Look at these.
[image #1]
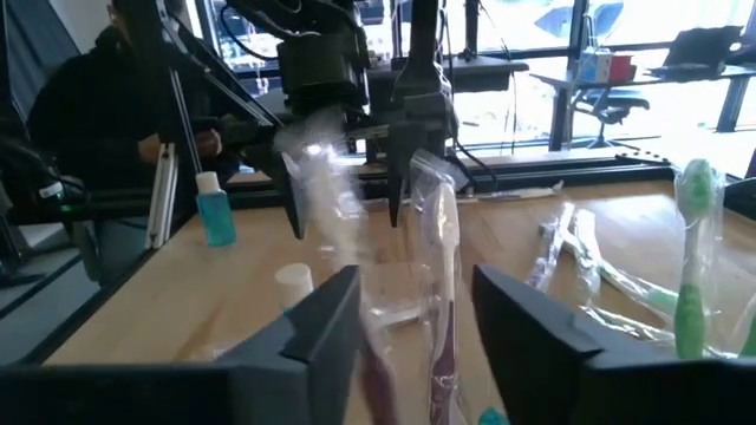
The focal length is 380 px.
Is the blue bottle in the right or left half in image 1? Left
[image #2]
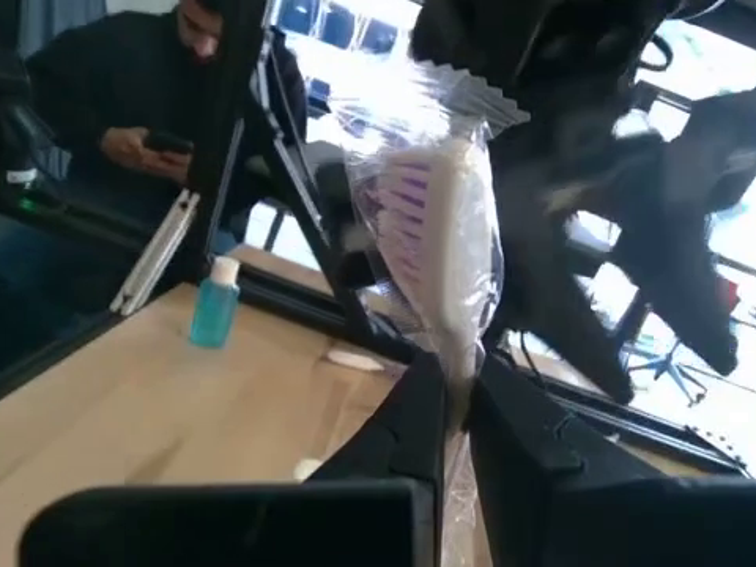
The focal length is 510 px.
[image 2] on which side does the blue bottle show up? Left
